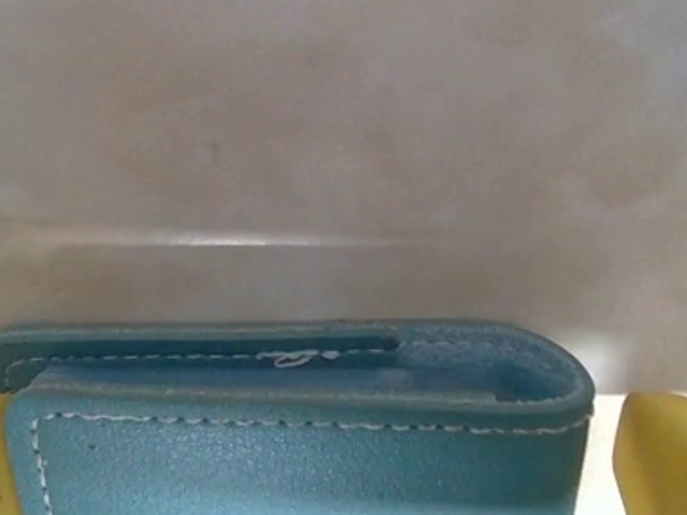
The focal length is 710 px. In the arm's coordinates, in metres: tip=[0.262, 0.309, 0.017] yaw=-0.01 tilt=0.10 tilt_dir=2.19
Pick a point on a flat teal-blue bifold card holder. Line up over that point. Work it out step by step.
Flat teal-blue bifold card holder: pixel (289, 487)
Where the gripper would land: (327, 428)
Gap right in the image ~ -0.004 m
Gap up in the image ~ -0.001 m
Image right, in the arm's axes = (cos(yaw), sin(yaw)) = (cos(-0.01), sin(-0.01)) = (1.000, -0.010)
Image up, in the arm's axes = (-sin(yaw), cos(yaw)) = (0.010, 1.000)
Move = gap right * image right + gap up * image up = -0.004 * (1.000, -0.010) + (-0.001) * (0.010, 1.000) = (-0.004, -0.001) m
Goal = tip + move = (0.262, 0.309) + (-0.004, -0.001) = (0.258, 0.308) m
Distance to move = sqrt((-0.004)**2 + (-0.001)**2) = 0.004 m
Lined up already (within 0.02 m)? 0.004 < 0.02, so yes
